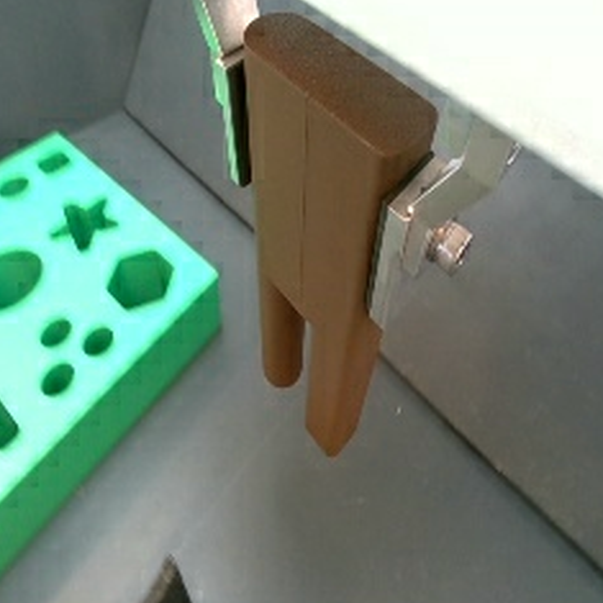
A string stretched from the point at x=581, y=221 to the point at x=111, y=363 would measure 0.34 m.
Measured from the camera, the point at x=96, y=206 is 0.36 m away.
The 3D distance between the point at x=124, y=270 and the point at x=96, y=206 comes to 0.07 m.
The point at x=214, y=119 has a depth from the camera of 0.45 m.
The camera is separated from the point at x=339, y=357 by 0.16 m.
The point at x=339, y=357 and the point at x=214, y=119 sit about 0.36 m from each other.
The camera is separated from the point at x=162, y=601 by 0.20 m.
